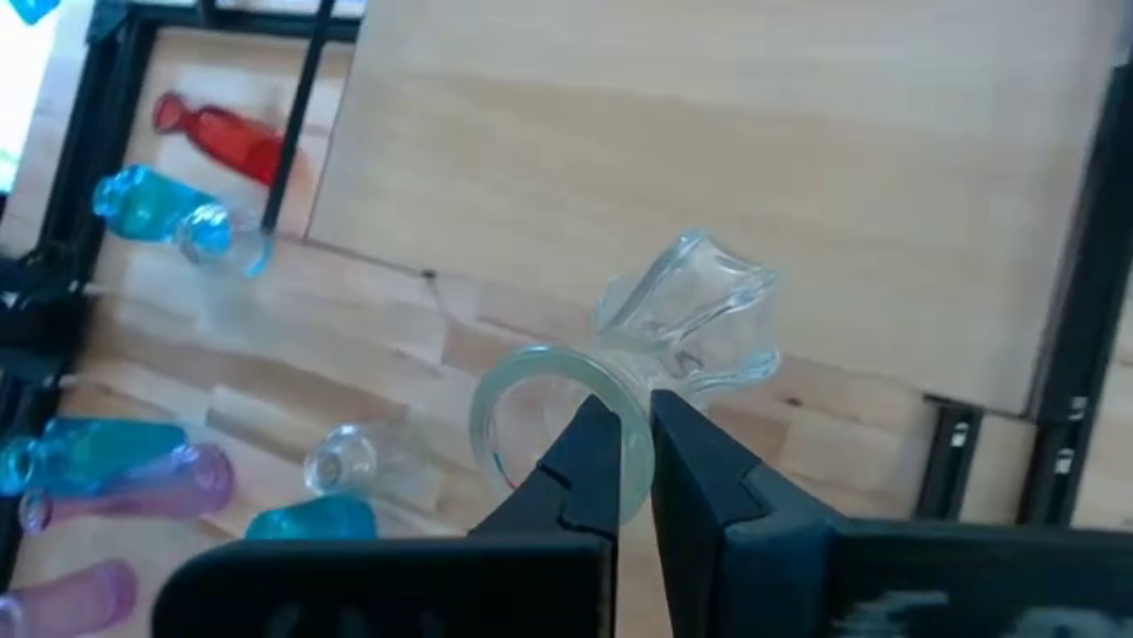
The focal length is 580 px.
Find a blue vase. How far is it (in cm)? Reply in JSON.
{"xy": [331, 516], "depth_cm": 47.2}
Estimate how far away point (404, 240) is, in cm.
35.1
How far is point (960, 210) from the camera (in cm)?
25.7
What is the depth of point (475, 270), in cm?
33.5
